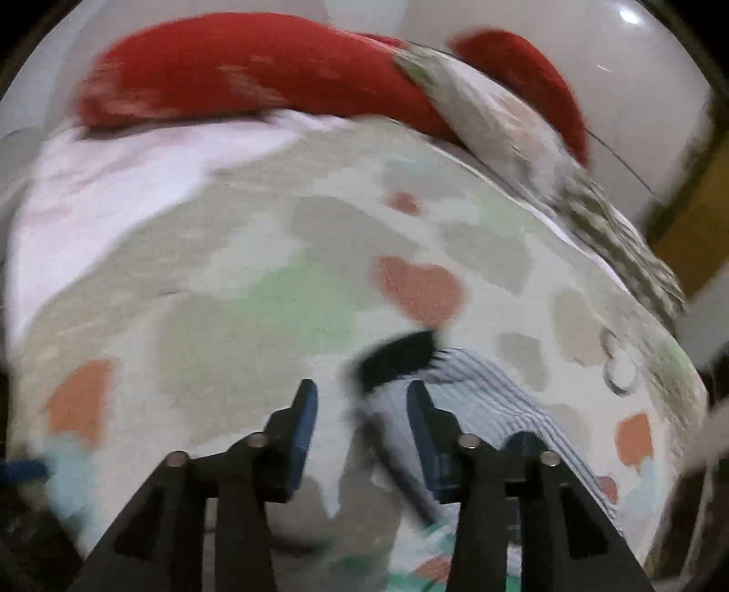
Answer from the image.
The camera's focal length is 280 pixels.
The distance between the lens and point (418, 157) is 39.5 cm.
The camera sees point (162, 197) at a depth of 25.7 cm.
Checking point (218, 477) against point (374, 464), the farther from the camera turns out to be point (374, 464).
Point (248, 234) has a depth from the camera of 24.7 cm.
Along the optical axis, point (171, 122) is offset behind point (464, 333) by 14.1 cm.
